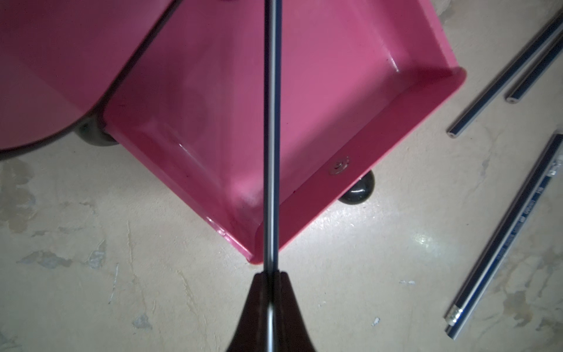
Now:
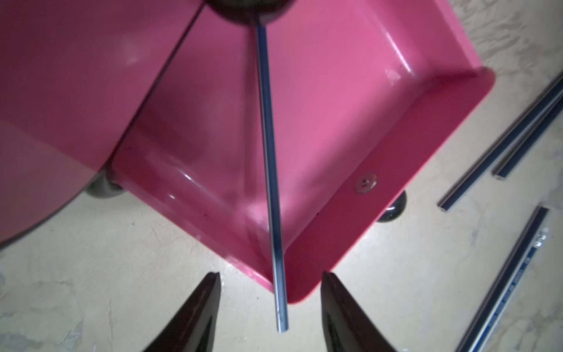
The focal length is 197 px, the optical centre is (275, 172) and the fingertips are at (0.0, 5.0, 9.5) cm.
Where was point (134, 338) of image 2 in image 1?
[152, 260]
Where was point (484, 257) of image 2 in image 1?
[495, 188]
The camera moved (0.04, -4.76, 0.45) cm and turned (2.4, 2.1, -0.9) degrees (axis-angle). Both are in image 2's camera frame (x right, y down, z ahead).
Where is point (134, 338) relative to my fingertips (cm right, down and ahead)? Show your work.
Match in image 1: (152, 260)
Lens distortion: small
Without the rotation = (152, 260) rotated by (-2.4, -2.1, 0.9) degrees = (138, 270)
Shift in y = 270 - 338 = -68 px
Pixels from centre = 270 - 172 = 98 px
Depth = (focal length * move down - pixels from centre * move ahead) / shift = (197 * (-4.76) - 98 * 0.45) / (-68) = (-937.72 - 44.1) / (-68) = -981.82 / (-68) = 14.4 cm
Right of the camera ≈ -10.3 cm
Down from the camera ≈ 11.4 cm
Offset = (right, down, depth) - fingertips = (-10.3, 11.4, 14.4) - (0.0, 5.0, 9.5) = (-10.3, 6.4, 4.9) cm
Between the fingers? no
